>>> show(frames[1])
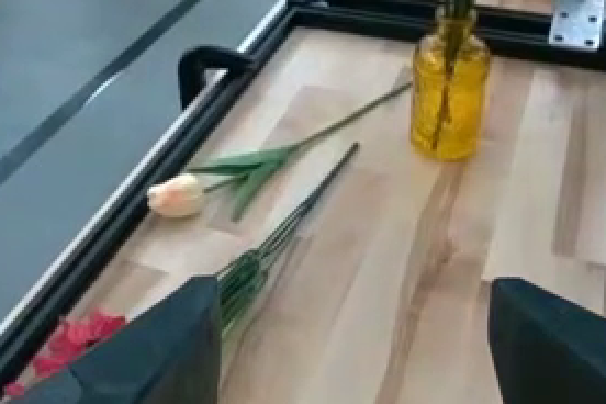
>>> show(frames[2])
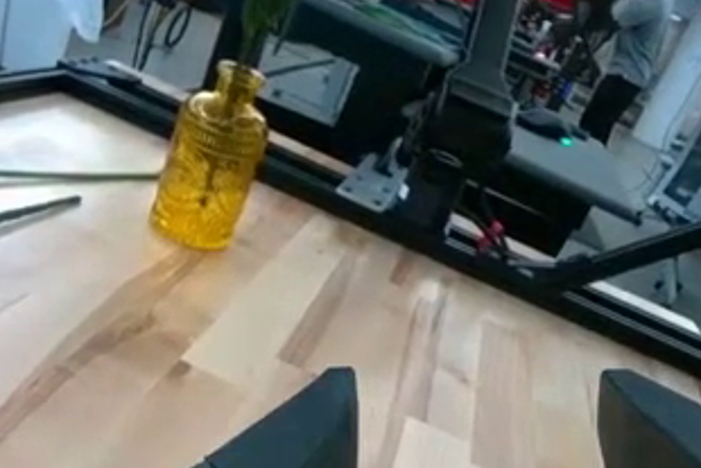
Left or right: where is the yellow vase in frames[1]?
right

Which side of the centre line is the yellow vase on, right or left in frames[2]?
left

